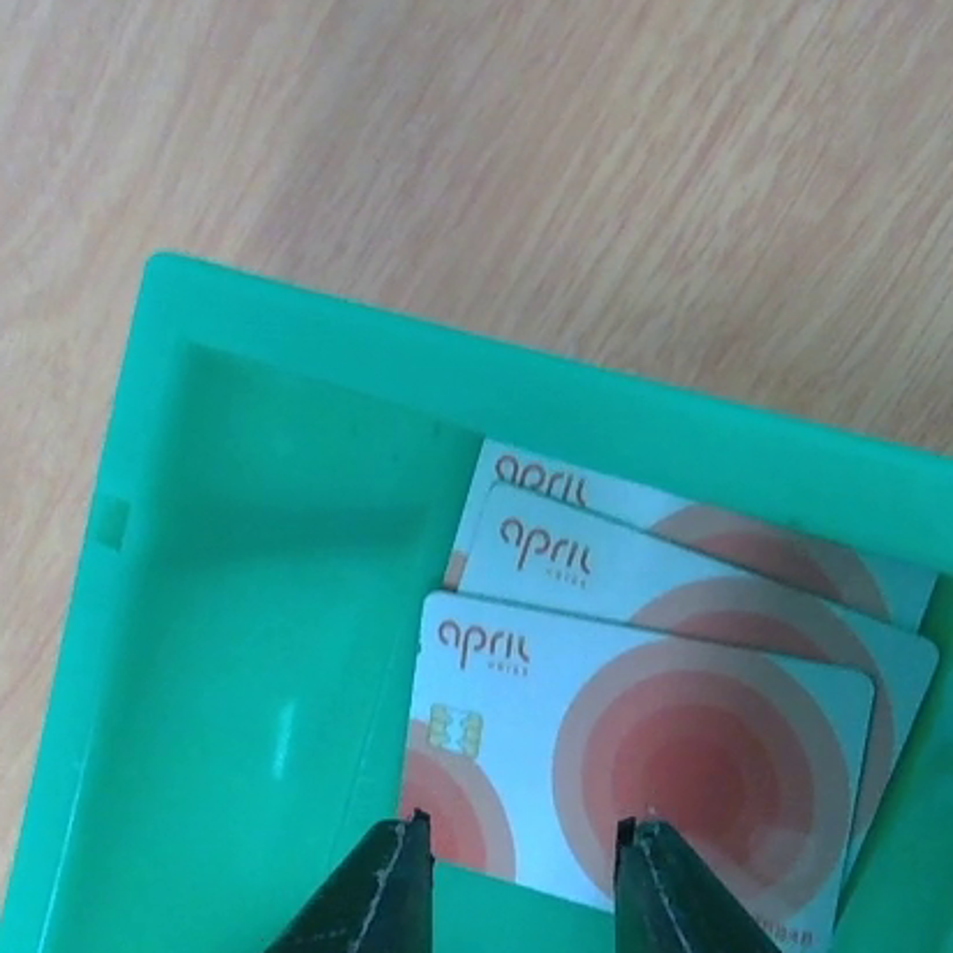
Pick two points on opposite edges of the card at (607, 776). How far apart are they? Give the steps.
Actual span ~ 8.4 cm
Edges: (408, 738), (849, 823)
Apparent span = sqrt((849 - 408)**2 + (823 - 738)**2) = 449 px
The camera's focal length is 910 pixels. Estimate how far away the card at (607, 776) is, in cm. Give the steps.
Distance = focal length * actual span / apparent span = 910 * 8.4 / 449 = 17.0 cm
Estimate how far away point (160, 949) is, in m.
0.146
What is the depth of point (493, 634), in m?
0.177
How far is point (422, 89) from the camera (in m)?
0.186
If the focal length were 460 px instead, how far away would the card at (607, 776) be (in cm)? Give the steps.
Distance = focal length * actual span / apparent span = 460 * 8.4 / 449 = 8.6 cm
